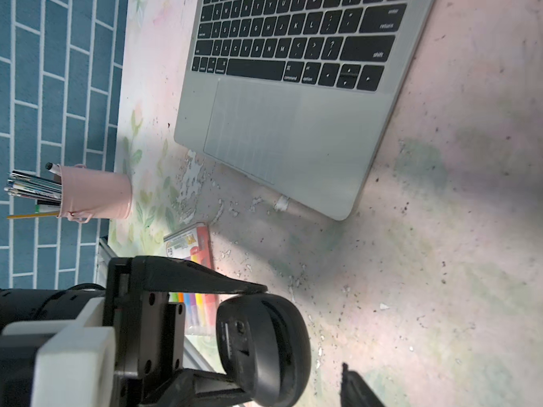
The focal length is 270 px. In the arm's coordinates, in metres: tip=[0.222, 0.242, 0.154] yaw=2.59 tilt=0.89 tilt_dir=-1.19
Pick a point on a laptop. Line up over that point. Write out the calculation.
Laptop: pixel (300, 53)
Spot straight below the gripper: (402, 307)
Error right in the image ≈ -0.081 m
Error up in the image ≈ 0.205 m
Image right, in the arm's axes = (cos(yaw), sin(yaw)) = (cos(2.59), sin(2.59)) = (-0.852, 0.524)
Image up, in the arm's axes = (-sin(yaw), cos(yaw)) = (-0.524, -0.852)
Move = error right × image right + error up × image up = -0.081 × (-0.852, 0.524) + 0.205 × (-0.524, -0.852) = (-0.038, -0.217) m
Goal = tip + move = (0.222, 0.242) + (-0.038, -0.217) = (0.184, 0.025) m
Distance to move = √((-0.038)² + (-0.217)²) = 0.220 m
Lined up before the move (within 0.02 m)? 0.220 ≥ 0.02, so no
